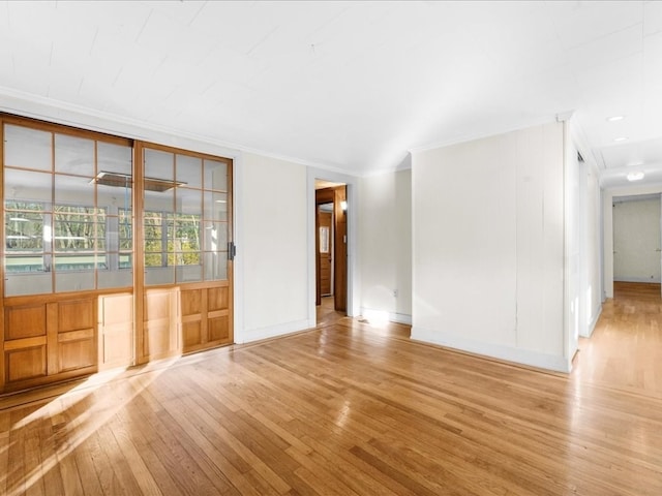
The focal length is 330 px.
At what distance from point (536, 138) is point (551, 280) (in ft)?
4.85

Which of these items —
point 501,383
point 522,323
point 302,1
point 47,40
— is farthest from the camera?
point 522,323

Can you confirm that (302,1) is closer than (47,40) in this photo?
Yes

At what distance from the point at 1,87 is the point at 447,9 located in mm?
3395

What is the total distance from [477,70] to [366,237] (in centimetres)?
359

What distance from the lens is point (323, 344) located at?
4262 mm

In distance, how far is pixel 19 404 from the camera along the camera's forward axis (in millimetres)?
2654

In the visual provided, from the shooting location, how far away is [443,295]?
4.19 m

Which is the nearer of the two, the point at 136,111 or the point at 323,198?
the point at 136,111

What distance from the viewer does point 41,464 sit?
1.94 m

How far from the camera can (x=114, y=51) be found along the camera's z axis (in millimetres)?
2188

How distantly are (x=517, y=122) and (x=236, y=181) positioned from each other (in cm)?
329

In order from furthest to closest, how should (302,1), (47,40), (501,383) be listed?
1. (501,383)
2. (47,40)
3. (302,1)

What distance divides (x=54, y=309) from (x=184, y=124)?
2.17m

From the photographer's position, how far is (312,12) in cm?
182

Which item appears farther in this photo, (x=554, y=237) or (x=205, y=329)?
(x=205, y=329)

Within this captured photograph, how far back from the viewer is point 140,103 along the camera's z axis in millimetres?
2994

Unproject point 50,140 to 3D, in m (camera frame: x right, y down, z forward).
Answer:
(-2.60, -1.00, 3.07)

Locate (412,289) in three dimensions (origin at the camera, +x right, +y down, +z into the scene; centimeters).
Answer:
(121, 62, 493)

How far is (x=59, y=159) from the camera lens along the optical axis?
312 cm

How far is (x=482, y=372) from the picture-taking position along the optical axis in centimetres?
331

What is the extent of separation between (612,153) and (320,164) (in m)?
4.29

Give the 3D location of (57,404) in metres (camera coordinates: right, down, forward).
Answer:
(-2.21, 1.26, 2.67)
